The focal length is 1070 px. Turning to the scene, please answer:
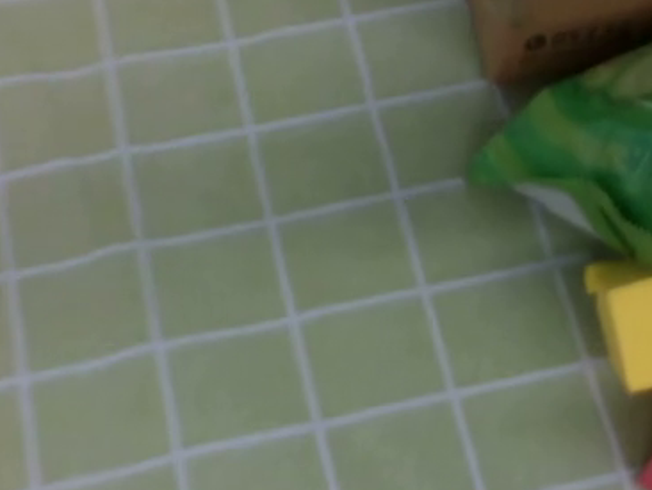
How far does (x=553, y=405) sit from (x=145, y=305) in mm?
147

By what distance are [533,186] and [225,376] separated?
125mm

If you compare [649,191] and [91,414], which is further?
[91,414]

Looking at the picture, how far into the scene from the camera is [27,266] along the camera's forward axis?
1.279 feet

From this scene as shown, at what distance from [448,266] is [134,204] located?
0.387 ft

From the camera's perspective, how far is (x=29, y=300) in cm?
38.4

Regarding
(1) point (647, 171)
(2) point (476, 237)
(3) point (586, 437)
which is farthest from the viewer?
(2) point (476, 237)

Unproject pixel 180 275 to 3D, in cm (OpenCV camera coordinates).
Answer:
(-5.2, 1.1, 38.8)

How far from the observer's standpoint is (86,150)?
412mm

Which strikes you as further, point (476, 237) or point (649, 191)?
point (476, 237)

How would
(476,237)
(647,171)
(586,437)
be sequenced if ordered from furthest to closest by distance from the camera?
(476,237)
(586,437)
(647,171)

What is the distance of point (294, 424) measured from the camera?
36.3cm

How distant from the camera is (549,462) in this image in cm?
35.7

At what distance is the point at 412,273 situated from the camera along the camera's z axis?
1.276 ft

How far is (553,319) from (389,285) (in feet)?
0.195

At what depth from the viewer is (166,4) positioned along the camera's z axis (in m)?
0.443

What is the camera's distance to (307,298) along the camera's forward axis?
384 mm

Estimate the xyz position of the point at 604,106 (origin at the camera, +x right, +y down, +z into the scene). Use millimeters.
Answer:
(90, -45, 353)

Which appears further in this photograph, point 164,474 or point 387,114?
point 387,114

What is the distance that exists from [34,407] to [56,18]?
0.163 m

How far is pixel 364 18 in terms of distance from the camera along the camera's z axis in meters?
0.440

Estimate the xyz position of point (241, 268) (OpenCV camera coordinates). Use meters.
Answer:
(-0.031, 0.008, 0.390)

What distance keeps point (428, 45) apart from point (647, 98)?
114mm
